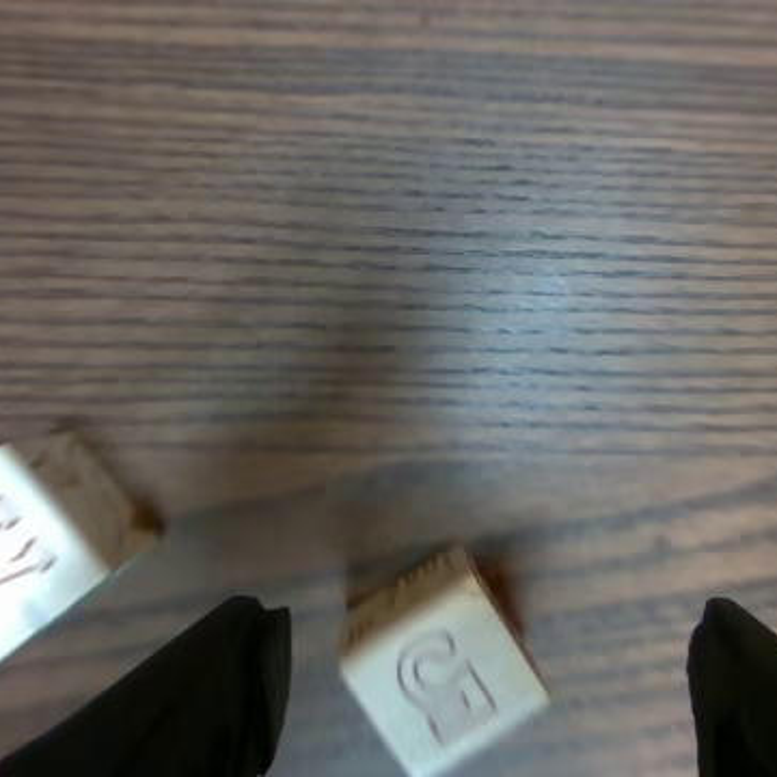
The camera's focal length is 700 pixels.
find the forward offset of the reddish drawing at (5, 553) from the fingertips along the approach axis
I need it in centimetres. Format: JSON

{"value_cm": 2.6}

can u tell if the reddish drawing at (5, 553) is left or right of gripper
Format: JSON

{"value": "left"}

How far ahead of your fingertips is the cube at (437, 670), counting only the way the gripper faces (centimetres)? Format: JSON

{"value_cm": 2.2}

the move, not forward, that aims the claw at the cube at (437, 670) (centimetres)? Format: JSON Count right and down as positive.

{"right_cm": -0.4, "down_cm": 3.1}

